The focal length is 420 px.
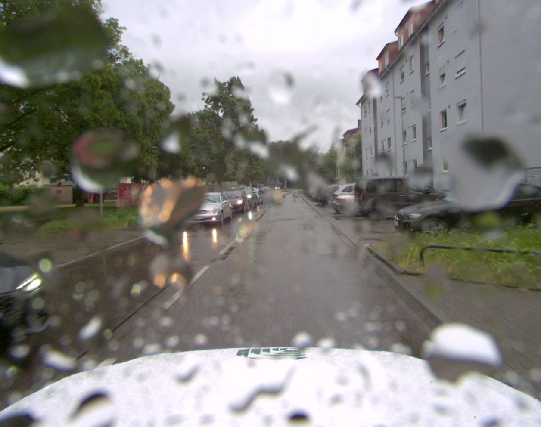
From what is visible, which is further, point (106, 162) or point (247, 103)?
point (247, 103)

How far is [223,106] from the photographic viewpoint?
119 feet

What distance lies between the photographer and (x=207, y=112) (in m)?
36.5

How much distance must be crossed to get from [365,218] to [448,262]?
31.4ft

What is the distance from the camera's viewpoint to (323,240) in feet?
36.1

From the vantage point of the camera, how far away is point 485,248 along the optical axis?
6.93 metres

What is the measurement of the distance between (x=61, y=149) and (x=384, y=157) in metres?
34.8

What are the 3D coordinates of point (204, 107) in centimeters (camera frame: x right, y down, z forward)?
(-621, -981, 3856)

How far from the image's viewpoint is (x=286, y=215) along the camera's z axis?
66.1 ft

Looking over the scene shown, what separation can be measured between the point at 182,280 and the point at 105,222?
10909mm

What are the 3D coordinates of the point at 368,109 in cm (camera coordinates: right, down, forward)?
(1228, -1285, 5154)

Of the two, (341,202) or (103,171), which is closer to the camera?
(103,171)

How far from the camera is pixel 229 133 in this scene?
121ft

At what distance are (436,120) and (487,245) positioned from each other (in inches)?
945

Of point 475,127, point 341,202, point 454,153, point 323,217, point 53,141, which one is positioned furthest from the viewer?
point 454,153

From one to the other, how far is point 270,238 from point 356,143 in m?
53.7

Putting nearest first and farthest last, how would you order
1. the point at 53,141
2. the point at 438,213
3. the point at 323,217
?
the point at 438,213, the point at 53,141, the point at 323,217

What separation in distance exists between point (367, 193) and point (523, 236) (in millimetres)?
9610

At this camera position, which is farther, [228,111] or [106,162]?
[228,111]

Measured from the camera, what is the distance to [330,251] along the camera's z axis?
9.26 m

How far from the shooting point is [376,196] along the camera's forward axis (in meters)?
16.6

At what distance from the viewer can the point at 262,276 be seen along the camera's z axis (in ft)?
23.3

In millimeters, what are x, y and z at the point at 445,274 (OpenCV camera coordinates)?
(2663, 912, 6464)
